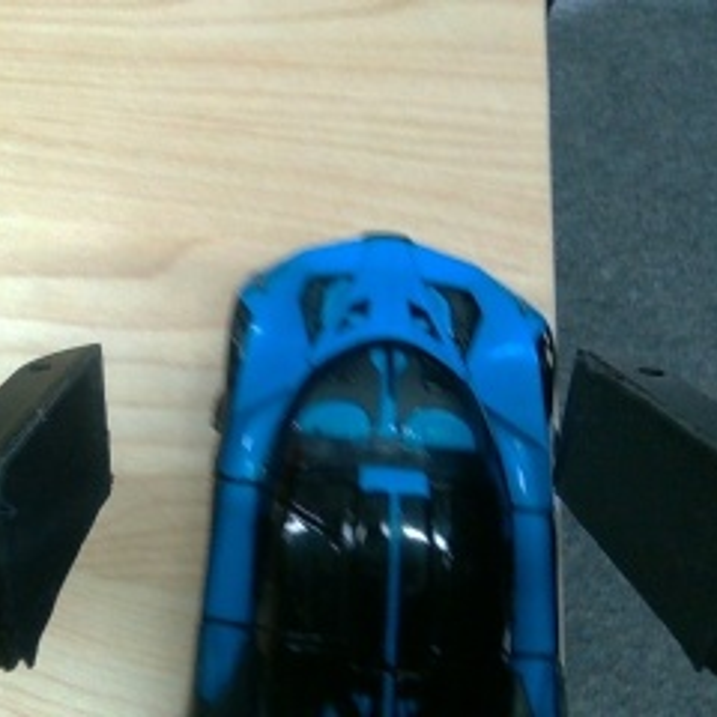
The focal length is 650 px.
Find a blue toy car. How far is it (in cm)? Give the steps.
Location: (380, 601)
Endpoints: (216, 475), (548, 475)
Span in pixels = 548 - 216 = 332 px
Real span ≈ 5.5 cm
Distance from the camera = focal length · real span / span in pixels = 650 · 5.5 / 332 = 10.8 cm
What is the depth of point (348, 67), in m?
0.191
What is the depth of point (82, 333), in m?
0.159
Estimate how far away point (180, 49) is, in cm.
19.6
